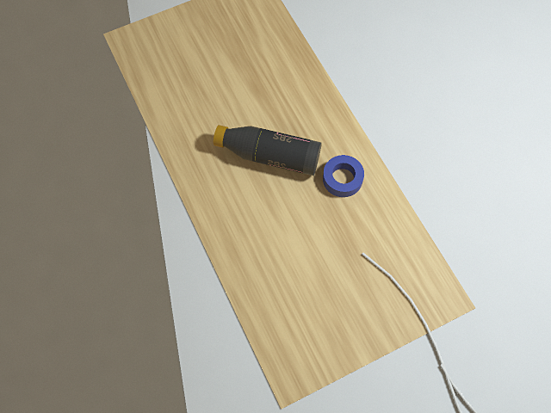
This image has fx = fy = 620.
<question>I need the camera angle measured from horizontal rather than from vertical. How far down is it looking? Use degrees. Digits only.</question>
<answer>67</answer>
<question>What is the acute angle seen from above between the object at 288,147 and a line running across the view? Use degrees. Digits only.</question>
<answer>15</answer>
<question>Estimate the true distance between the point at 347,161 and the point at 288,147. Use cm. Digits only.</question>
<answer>8.7</answer>
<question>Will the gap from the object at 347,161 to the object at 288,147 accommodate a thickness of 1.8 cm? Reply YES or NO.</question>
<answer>NO</answer>
